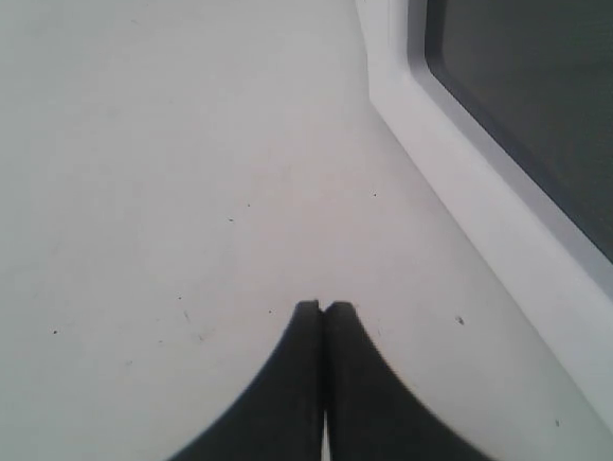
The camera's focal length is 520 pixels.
[request] Is the point at (30, 176) nearer the camera than the point at (145, 403) is?
Options: No | Yes
[reply] No
[request] i need the depth for the point at (50, 446)
Options: 139cm | 25cm | 44cm | 78cm
[reply] 25cm
[request] Depth of the point at (576, 143) from the viewer?
Options: 31cm | 20cm | 73cm | 47cm
[reply] 20cm
